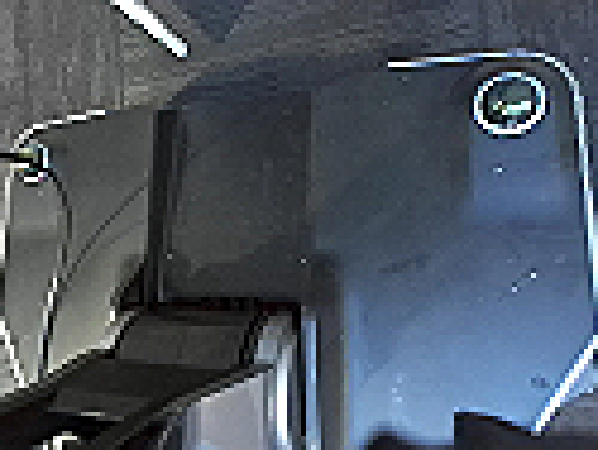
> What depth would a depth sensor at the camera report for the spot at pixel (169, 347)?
about 35.1 cm
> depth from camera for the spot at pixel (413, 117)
about 41.4 cm
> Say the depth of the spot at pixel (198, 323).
about 37.0 cm
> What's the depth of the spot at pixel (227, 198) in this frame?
about 48.5 cm
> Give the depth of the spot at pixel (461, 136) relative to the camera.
about 40.0 cm
